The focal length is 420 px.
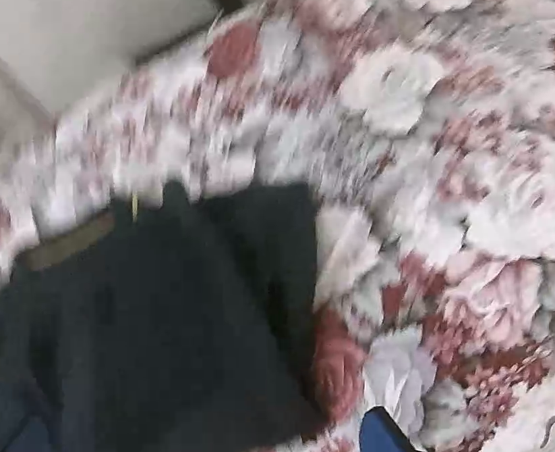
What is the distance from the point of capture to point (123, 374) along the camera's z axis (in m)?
0.281

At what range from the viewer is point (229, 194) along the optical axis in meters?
0.328

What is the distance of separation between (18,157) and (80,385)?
31.2 cm

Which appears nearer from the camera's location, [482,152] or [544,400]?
[544,400]

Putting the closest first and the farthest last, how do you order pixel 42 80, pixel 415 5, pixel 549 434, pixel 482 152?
pixel 549 434 → pixel 482 152 → pixel 415 5 → pixel 42 80

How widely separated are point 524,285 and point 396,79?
19.2 cm

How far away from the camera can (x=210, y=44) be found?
382mm

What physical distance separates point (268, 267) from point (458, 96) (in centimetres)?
20.8

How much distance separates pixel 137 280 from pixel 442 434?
0.822ft

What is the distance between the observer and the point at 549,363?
19.6cm

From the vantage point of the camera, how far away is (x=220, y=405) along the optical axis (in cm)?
24.2

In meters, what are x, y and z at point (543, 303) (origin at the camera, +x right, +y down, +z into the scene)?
(0.168, 0.039, 0.218)

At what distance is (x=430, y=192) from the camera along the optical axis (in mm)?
280

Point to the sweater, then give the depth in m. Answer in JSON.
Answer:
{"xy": [149, 338], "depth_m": 0.290}

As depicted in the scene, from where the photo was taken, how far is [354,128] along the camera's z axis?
0.320 m

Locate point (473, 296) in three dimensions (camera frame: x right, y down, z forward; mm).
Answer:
(122, 38, 234)

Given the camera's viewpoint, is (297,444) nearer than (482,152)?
Yes

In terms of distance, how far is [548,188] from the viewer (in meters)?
0.255
